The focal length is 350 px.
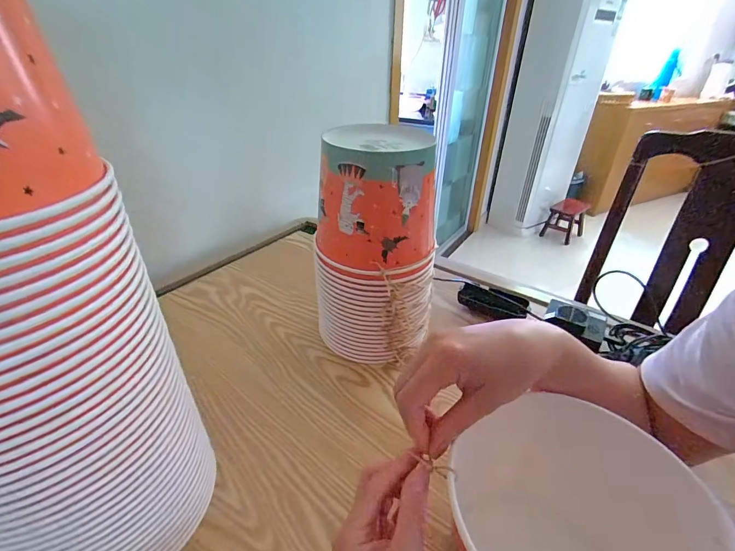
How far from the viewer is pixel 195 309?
1.925 feet

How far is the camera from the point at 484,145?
228.2 cm

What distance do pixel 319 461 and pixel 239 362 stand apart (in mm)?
191

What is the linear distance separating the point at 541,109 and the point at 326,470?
2.428 meters

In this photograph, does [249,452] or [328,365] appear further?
[328,365]

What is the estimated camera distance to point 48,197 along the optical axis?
1.828ft

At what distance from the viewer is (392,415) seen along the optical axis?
0.420 meters

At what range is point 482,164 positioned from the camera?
2.360 meters

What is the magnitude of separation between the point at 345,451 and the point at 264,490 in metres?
0.088

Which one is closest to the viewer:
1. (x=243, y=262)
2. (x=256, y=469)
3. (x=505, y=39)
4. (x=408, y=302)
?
(x=256, y=469)

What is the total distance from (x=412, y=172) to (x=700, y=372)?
0.968ft

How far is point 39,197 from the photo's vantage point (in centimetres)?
55.3

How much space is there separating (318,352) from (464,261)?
2.126 meters

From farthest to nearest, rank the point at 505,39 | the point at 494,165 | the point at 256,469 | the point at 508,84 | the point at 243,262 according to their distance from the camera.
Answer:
the point at 494,165 > the point at 508,84 > the point at 505,39 > the point at 243,262 > the point at 256,469

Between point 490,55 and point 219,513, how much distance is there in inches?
85.50

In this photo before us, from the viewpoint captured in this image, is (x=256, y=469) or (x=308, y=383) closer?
(x=256, y=469)

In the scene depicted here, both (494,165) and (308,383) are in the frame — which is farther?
(494,165)

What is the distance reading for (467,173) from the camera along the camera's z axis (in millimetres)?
2170

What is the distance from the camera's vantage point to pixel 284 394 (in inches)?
17.52

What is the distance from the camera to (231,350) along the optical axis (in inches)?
20.10

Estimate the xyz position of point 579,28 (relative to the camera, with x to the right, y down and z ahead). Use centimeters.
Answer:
(113.9, -132.4, 190.3)

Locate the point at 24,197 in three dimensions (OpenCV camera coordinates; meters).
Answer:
(-0.529, -0.121, 0.548)

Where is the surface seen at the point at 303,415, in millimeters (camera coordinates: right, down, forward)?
(-76, 166, 423)
